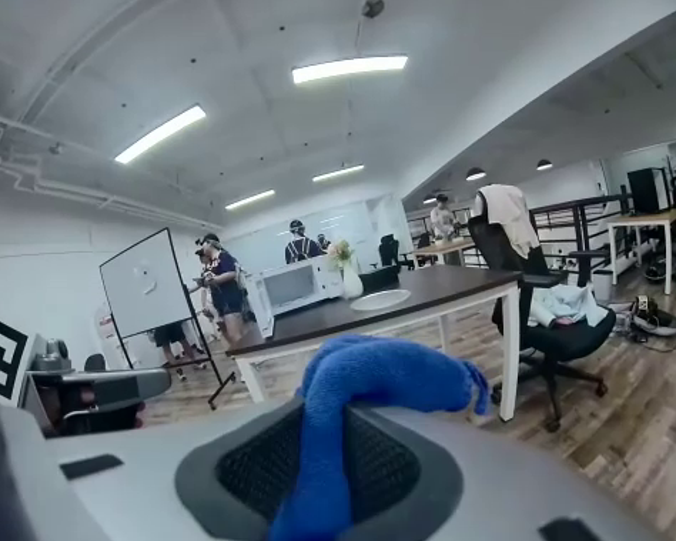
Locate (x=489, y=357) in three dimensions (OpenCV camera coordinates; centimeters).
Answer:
(118.3, 64.2, 139.4)

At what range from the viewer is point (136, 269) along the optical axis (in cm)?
172.7

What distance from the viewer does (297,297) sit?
1.223m

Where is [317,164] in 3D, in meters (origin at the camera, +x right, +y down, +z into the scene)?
(-0.516, -2.781, 5.387)

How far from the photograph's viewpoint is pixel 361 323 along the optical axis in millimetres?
731

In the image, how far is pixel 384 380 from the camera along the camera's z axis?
0.314ft

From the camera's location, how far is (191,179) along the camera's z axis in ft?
14.262

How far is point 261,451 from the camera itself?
58 millimetres

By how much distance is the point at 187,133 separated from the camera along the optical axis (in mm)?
2919

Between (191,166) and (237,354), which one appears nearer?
(237,354)

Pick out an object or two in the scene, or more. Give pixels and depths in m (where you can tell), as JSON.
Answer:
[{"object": "cloth", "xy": [325, 438], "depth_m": 0.084}, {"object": "plate", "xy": [381, 300]}]

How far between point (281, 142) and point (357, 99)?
1835 mm

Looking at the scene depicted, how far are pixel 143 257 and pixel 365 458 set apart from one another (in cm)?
261.2

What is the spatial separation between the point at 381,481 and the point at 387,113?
534.9cm

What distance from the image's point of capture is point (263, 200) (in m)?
5.416

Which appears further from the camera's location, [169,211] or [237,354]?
[169,211]

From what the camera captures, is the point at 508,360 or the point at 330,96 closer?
the point at 508,360

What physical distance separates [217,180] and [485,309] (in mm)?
6172
